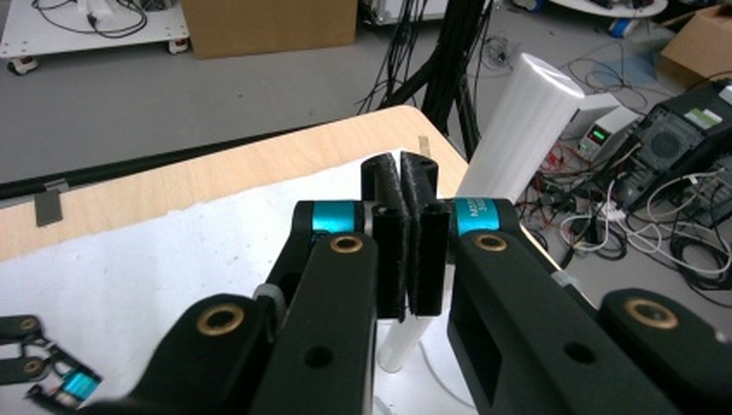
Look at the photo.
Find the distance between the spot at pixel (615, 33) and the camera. 82.6 in
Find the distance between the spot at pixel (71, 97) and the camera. 56.0 in
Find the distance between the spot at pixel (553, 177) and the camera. 53.4 in
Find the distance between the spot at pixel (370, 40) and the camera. 73.6 in
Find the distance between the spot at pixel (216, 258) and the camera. 13.3 in
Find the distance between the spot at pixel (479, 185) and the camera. 5.2 in
